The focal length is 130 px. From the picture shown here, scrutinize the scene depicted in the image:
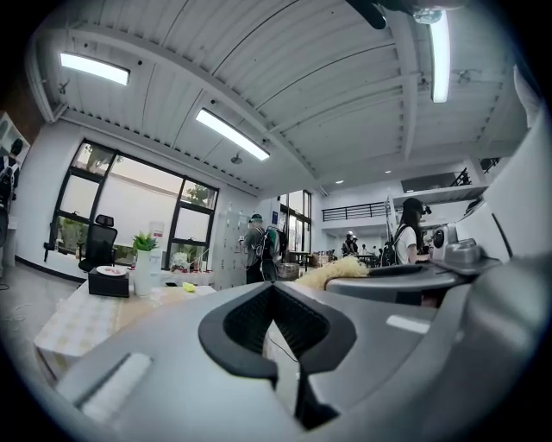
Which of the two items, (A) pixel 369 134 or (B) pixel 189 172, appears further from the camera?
(B) pixel 189 172

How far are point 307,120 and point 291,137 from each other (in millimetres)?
437

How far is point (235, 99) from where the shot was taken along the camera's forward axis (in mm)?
1236

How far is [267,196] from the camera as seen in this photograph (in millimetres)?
4003

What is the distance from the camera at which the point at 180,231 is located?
8.652 feet

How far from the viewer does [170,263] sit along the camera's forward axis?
232.2 cm

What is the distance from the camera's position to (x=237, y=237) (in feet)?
9.751

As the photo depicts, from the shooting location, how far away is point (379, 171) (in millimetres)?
2211

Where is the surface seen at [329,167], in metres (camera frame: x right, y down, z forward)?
(1.319, -1.162, 2.723)

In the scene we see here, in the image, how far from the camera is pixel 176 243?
252.8cm

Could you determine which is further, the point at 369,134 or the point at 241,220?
the point at 241,220

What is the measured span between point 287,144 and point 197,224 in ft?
8.935

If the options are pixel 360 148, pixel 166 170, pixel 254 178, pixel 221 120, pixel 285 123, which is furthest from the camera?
pixel 254 178

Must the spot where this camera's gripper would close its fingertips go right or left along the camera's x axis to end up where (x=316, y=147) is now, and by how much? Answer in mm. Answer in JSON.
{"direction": "right", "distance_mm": 824}

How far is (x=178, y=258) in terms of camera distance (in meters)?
2.407

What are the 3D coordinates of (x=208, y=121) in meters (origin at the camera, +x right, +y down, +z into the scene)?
(-0.793, -1.210, 1.310)

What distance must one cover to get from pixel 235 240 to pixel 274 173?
1.930 meters

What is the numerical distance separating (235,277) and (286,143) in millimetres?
2976

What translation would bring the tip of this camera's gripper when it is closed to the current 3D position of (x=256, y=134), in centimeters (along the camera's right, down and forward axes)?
(-26.5, -148.5, 188.4)

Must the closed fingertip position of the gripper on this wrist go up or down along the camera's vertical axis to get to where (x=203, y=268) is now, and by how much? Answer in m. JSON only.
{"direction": "down", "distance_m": 1.138}

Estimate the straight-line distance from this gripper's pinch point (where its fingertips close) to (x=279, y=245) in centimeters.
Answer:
410.2

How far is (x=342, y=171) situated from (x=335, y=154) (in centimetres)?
48.2

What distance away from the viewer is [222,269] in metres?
2.579

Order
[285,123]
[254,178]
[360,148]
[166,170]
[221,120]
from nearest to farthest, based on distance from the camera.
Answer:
1. [221,120]
2. [285,123]
3. [360,148]
4. [166,170]
5. [254,178]

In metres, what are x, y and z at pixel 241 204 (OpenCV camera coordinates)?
(-0.889, -0.401, 3.808)

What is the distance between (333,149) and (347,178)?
0.772 meters

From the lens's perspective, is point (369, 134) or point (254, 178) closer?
point (369, 134)
